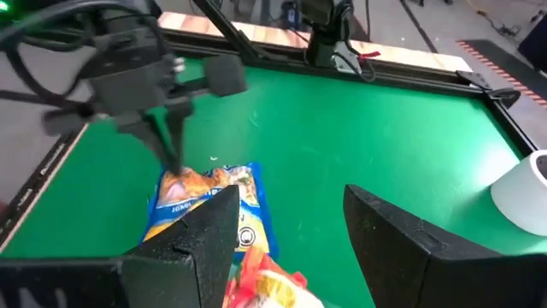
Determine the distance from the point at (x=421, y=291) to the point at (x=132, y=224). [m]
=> 0.323 meters
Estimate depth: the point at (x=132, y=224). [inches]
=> 12.4 inches
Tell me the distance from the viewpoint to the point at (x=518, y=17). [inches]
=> 127.0 inches
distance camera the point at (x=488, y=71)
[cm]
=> 229.1 centimeters
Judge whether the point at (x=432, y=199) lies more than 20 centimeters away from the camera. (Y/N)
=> Y
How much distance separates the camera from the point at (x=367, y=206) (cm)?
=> 8.6 centimeters
